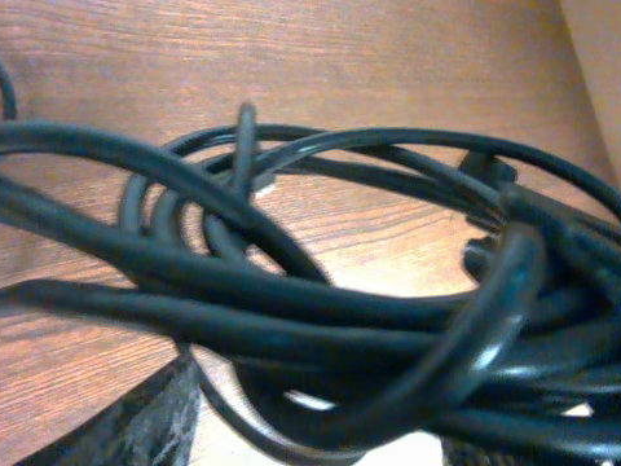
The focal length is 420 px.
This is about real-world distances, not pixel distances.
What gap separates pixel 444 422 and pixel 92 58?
29.9 centimetres

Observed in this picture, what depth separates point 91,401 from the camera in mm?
235

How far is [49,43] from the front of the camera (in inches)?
10.23

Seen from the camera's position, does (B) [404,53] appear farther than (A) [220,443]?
Yes

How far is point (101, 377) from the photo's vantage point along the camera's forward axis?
24.0cm

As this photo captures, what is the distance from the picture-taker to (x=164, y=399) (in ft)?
0.258

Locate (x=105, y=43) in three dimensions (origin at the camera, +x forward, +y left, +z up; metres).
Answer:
(0.278, 0.134, 0.124)

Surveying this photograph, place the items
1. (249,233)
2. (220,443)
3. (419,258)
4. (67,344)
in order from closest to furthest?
1. (249,233)
2. (67,344)
3. (220,443)
4. (419,258)

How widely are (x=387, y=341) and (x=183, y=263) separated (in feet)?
0.113

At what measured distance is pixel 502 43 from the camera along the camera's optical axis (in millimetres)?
568

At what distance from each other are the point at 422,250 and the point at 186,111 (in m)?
0.242

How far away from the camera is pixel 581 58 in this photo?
2.321 feet

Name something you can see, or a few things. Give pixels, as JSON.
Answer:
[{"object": "cables", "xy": [338, 311]}]

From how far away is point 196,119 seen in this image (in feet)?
0.989

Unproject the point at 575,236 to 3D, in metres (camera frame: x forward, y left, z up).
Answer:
(0.074, -0.048, -0.001)

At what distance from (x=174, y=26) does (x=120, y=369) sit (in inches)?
9.33

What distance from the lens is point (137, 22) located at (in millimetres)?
292

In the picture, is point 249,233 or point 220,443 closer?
point 249,233
